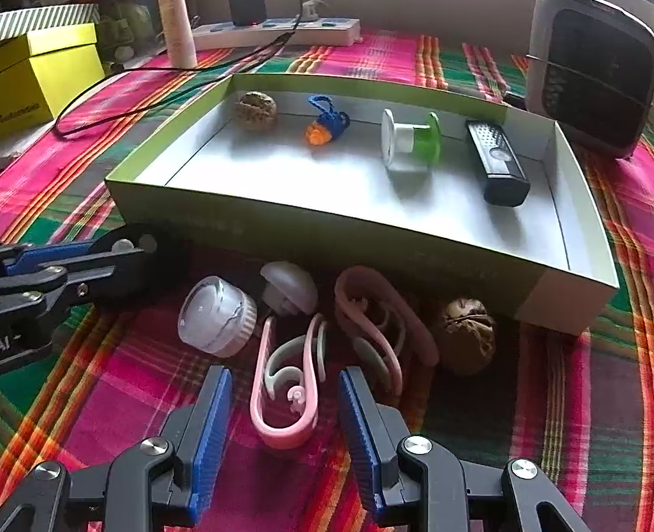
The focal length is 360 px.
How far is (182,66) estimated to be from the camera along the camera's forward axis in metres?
0.369

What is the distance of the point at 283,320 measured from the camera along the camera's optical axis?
135 mm

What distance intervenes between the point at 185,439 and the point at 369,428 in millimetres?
45

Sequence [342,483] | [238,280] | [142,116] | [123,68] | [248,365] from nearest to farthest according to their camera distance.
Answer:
[342,483], [248,365], [238,280], [142,116], [123,68]

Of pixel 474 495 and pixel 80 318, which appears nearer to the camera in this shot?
pixel 474 495

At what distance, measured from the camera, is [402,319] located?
0.425 ft

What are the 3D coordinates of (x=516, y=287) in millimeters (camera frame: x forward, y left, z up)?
(128, -74, -7)

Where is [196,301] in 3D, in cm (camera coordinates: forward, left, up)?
(12.9, 4.8, -1.3)

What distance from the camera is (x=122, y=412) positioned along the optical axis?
118 millimetres

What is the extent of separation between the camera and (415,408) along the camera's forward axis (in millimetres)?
122

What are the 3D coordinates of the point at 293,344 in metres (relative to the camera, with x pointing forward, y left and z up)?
(0.124, 0.011, -0.027)

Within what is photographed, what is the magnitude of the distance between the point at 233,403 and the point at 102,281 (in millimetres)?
68

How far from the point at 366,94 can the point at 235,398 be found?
0.209 meters

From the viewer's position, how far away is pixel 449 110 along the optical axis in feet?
0.731

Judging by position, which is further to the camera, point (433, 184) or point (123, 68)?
point (123, 68)

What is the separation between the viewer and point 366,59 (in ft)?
1.182

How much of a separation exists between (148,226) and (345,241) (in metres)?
0.092

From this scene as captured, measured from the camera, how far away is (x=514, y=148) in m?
0.224

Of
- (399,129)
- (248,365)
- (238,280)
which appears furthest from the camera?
(399,129)

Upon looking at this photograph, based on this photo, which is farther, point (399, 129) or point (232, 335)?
point (399, 129)

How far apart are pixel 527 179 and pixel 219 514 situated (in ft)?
0.684

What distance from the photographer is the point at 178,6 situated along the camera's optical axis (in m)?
0.314

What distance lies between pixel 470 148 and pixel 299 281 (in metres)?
0.167
